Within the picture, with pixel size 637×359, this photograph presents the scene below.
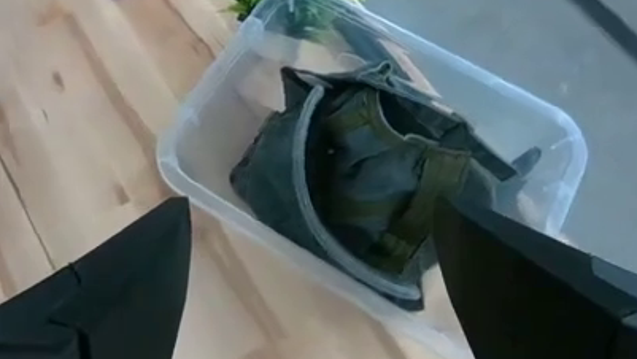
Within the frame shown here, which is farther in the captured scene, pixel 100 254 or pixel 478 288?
pixel 478 288

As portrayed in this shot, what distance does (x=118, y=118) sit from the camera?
19.79 inches

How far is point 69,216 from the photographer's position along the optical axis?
46.8 centimetres

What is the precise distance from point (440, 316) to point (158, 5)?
42.7 centimetres

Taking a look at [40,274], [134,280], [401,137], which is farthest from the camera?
[40,274]

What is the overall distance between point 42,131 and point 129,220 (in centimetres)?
13.1

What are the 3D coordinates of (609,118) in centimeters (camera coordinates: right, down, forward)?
(82.6, -17.8, 154.0)

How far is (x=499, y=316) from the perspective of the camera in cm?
9.4

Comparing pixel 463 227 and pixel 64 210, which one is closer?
pixel 463 227

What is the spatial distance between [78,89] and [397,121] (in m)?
0.337

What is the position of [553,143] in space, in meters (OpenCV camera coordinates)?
(0.169, -0.027, 0.390)

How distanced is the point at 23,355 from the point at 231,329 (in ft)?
1.399

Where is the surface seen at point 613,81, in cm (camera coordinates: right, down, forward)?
(86.6, -29.1, 158.0)

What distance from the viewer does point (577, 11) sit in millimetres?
1649

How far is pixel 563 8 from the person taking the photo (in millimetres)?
1650

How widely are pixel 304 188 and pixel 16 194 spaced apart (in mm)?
305

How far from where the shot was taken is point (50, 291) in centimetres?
6.6

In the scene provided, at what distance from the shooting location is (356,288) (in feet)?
1.131

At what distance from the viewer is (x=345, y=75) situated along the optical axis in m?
0.383

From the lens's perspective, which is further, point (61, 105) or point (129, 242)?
point (61, 105)

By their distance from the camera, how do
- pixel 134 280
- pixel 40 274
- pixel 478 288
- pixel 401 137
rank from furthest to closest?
1. pixel 40 274
2. pixel 401 137
3. pixel 478 288
4. pixel 134 280

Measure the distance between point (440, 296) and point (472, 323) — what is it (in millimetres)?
385

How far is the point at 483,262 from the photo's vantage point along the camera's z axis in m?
0.098
